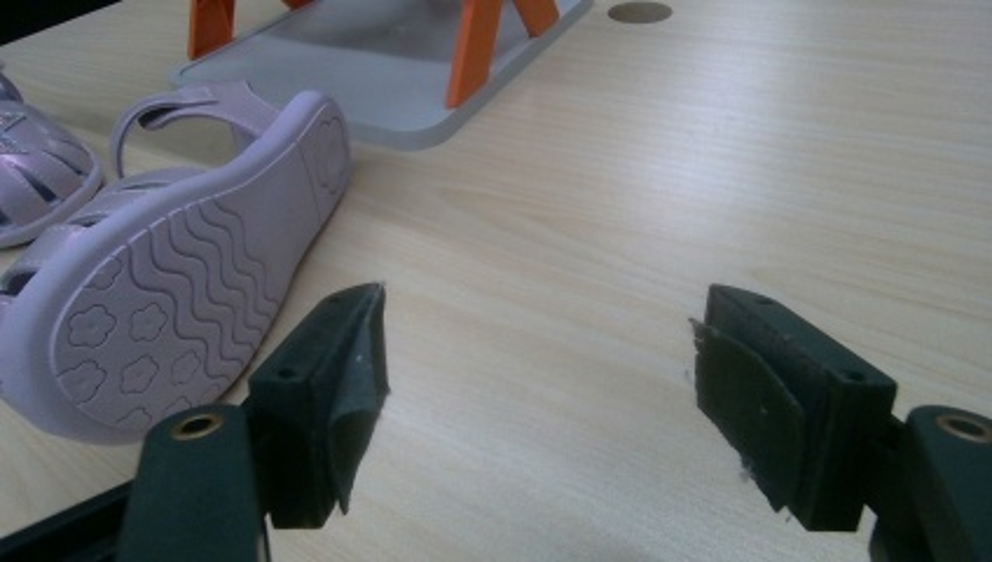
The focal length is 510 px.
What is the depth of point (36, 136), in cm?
27.0
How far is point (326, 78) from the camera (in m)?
0.34
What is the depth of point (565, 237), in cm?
22.4
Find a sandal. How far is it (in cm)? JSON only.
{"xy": [143, 291], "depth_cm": 14.0}
